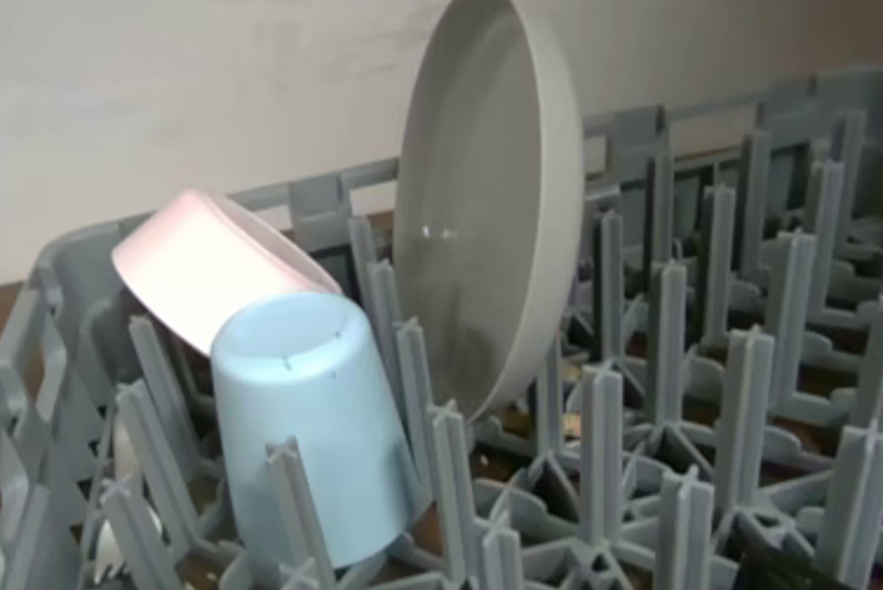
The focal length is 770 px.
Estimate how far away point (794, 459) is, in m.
0.306
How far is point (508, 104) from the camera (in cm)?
30.8
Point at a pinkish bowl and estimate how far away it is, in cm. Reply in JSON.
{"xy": [205, 259], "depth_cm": 33.2}
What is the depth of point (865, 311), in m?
0.383
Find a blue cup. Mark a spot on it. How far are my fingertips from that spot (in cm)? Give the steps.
Where the fingertips would meet: at (346, 582), depth ≈ 9.5 cm
Blue cup: at (299, 374), depth ≈ 25.2 cm
Forward = object depth − fingertip depth = 25.2 − 9.5 = 15.7 cm
Right of the fingertips ≈ -1.6 cm
Down from the fingertips ≈ -1.1 cm
Distance = √(forward² + right² + down²) = √(15.7² + (-1.6)² + (-1.1)²) = 15.8 cm
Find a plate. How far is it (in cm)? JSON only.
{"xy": [491, 146], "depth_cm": 33.0}
